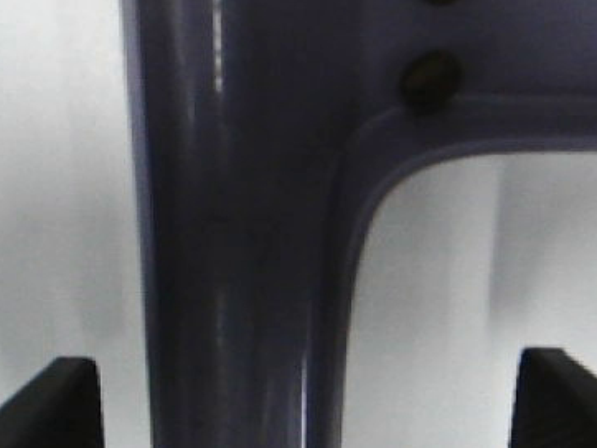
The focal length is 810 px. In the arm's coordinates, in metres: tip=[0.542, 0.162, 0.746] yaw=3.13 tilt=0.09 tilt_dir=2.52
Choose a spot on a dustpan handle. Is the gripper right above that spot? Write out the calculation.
Dustpan handle: at (233, 335)
Where the gripper would land: (292, 331)
Error right in the picture ≈ -0.010 m
Error up in the picture ≈ 0.000 m
Picture right, in the arm's axes = (cos(yaw), sin(yaw)) = (cos(3.13), sin(3.13)) = (-1.000, 0.012)
Picture up, in the arm's axes = (-sin(yaw), cos(yaw)) = (-0.012, -1.000)
Move = error right × picture right + error up × picture up = -0.010 × (-1.000, 0.012) + 0.000 × (-0.012, -1.000) = (0.010, 0.000) m
Goal = tip + move = (0.542, 0.162) + (0.010, 0.000) = (0.552, 0.162) m
Length of the move = √(0.010² + 0.000²) = 0.010 m
Lined up (within 0.02 m)? 0.010 < 0.02, so yes
